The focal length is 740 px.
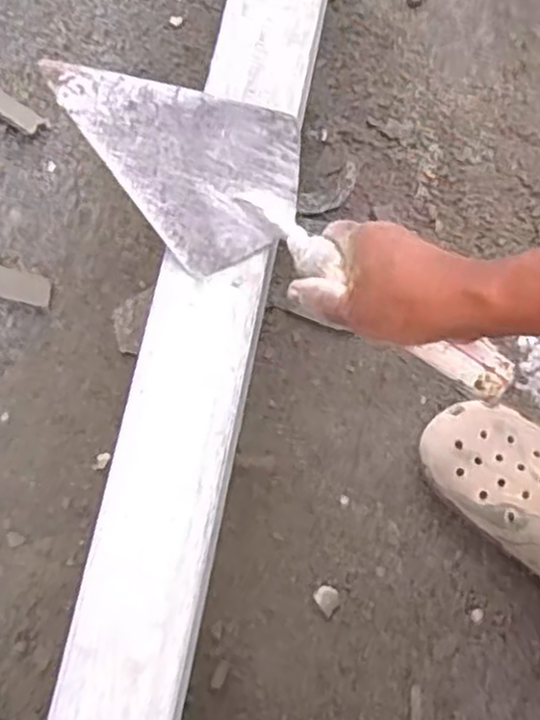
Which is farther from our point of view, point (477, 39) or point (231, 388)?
point (477, 39)

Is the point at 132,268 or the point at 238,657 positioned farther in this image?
the point at 132,268

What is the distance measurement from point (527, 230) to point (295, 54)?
316 millimetres

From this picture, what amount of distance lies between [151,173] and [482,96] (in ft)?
1.457

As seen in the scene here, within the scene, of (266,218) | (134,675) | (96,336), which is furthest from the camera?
(96,336)

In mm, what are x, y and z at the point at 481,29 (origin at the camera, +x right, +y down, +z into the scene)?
(240, -374, 828)

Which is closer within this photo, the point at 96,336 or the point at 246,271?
the point at 246,271

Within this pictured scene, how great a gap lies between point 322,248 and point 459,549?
13.97 inches

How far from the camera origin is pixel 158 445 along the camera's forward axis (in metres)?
0.509

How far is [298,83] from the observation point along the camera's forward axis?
58.5cm

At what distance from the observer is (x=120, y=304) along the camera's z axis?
76.3 cm

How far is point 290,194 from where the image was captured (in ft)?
1.741

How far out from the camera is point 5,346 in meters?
0.755

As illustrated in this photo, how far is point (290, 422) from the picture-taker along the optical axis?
0.725 metres

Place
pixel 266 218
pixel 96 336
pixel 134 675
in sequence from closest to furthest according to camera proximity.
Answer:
pixel 134 675, pixel 266 218, pixel 96 336

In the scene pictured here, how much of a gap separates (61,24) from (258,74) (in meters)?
0.380

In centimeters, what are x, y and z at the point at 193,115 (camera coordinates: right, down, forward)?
(-5.1, -16.8, 51.2)

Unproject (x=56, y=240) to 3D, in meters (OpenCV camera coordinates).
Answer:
(-0.221, -0.125, 0.784)

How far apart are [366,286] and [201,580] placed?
216 millimetres

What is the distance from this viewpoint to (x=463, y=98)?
800 mm

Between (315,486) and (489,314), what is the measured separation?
34.4cm

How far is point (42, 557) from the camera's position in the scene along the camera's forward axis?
707mm

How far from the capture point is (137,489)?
500 millimetres
